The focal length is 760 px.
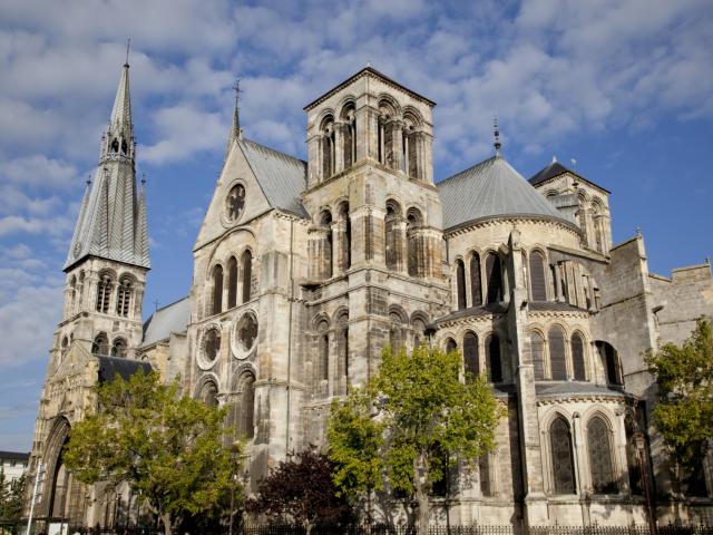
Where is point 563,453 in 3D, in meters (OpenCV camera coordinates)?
(8.68, 7.79, 31.91)

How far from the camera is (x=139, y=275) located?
7044 cm

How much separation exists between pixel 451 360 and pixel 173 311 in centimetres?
4248

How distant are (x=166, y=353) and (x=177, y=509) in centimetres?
2508

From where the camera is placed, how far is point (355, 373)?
35844 millimetres

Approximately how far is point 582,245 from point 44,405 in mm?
40189

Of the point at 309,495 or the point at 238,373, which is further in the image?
the point at 238,373

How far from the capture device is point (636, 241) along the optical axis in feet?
120

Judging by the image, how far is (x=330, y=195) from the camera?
42.3 metres

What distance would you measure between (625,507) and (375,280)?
15.1 metres

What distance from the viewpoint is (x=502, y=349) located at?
35969 millimetres

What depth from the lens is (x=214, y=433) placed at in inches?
1367

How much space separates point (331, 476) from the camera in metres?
31.6

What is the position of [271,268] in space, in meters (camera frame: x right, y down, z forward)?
(-4.49, 0.03, 40.06)

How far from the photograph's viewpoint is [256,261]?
4181 cm

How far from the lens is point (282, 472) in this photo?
108 ft

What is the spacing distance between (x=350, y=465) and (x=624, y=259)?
16947mm

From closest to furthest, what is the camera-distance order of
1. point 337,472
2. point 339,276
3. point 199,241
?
point 337,472
point 339,276
point 199,241

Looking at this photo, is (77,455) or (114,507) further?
(114,507)

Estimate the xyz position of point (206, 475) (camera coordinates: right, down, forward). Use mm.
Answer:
(-6700, 9290, 33969)

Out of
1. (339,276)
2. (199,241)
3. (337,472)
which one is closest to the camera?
(337,472)

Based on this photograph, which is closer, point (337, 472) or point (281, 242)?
point (337, 472)

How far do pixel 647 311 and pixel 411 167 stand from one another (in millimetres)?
15908
